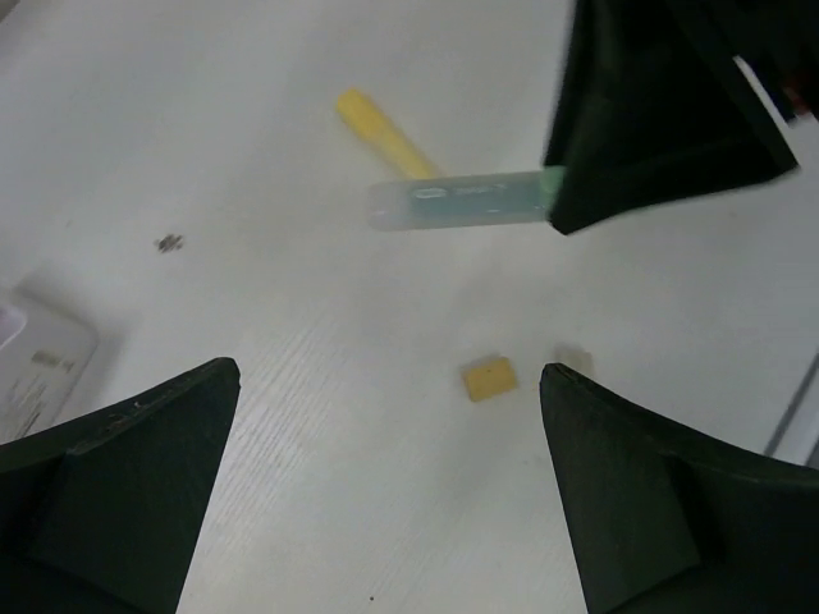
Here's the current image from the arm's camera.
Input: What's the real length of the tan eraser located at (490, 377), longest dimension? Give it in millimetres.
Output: It's about 33 millimetres long.
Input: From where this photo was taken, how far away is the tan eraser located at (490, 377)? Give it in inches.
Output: Estimated at 13.2 inches.
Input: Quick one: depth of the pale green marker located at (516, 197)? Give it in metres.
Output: Depth: 0.199 metres.
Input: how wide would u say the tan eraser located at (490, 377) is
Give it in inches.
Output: About 0.9 inches.
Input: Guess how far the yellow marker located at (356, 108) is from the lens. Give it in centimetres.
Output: I'd estimate 37.5 centimetres.
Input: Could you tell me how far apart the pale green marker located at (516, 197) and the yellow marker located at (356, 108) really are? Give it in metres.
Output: My estimate is 0.222 metres.
